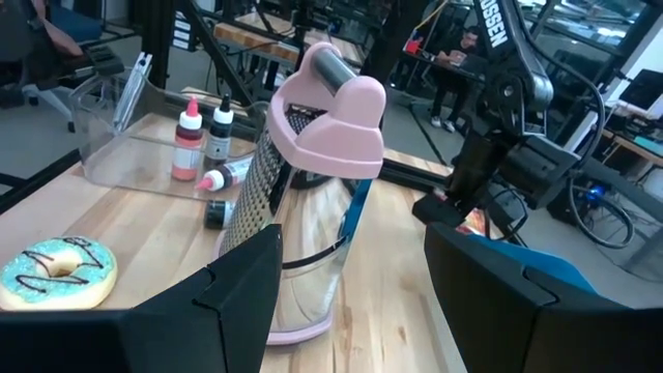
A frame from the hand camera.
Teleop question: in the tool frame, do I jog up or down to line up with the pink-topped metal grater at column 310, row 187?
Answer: down
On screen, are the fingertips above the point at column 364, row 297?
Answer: yes
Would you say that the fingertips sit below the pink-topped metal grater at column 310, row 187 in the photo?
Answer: yes
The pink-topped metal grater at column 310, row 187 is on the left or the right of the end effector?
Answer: left
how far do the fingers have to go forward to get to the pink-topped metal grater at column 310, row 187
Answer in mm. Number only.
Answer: 139
